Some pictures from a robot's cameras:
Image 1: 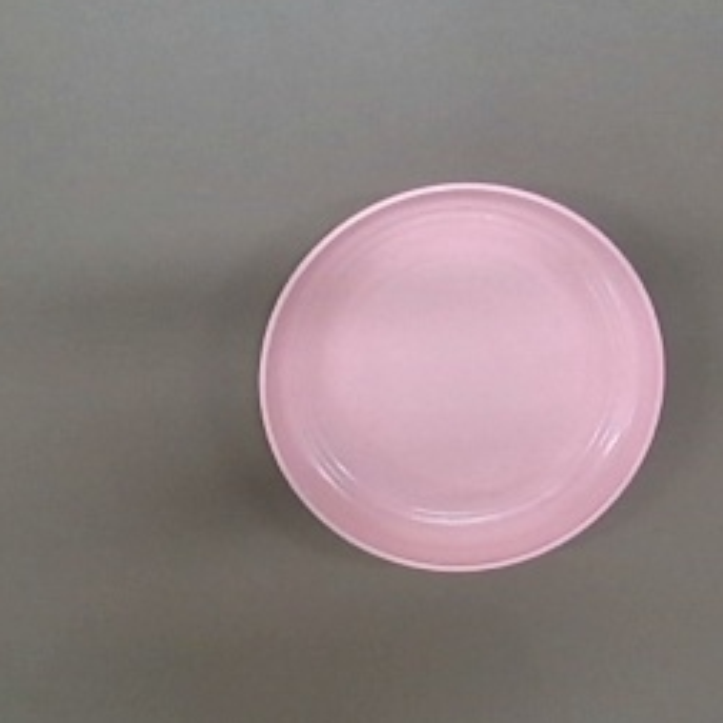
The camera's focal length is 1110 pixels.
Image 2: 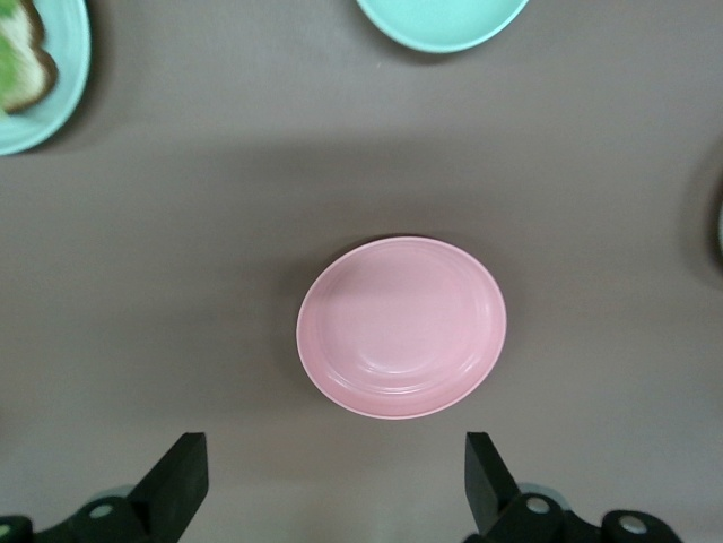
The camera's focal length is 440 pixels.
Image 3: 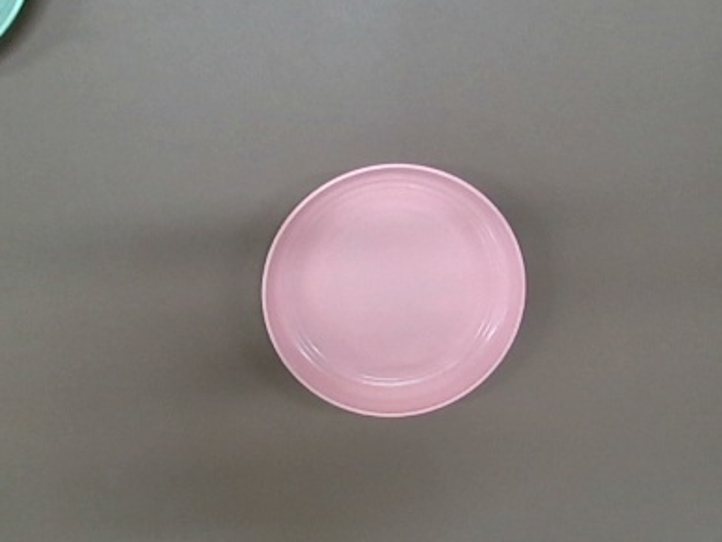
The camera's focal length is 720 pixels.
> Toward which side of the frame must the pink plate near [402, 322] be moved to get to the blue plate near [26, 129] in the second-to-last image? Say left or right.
left
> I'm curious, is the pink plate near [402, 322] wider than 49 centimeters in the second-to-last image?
No
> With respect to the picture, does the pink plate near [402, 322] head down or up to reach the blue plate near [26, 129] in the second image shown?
up
